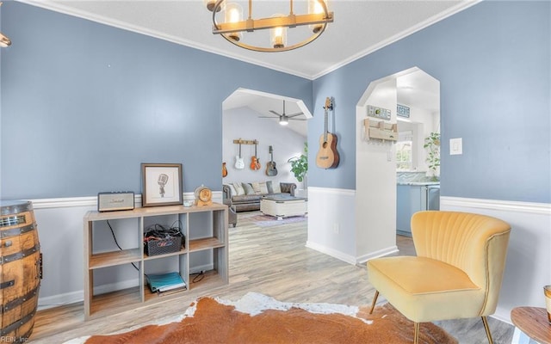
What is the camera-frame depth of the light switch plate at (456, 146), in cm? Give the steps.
Opposite edges: (456, 138), (456, 155)
Real size parallel to the image plane ≈ 13.9 cm
Size in the image = 155 - 138 = 17 px
Focal length ≈ 250 px
Depth = focal length × real size / size in the image = 250 × 13.9 / 17 = 204.4 cm
